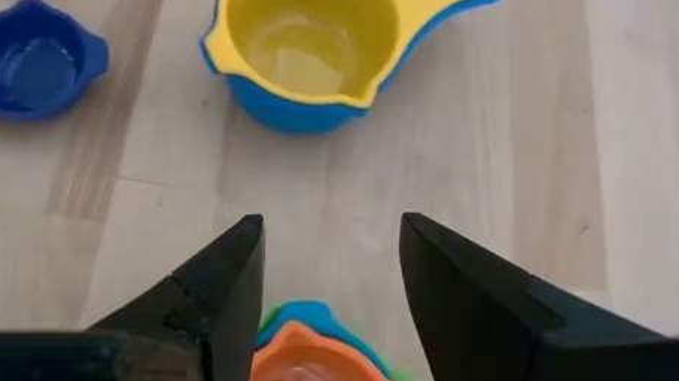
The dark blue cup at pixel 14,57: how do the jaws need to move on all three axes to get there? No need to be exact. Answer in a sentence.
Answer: Travel 5 in to the left, 1 in up and 5 in forward.
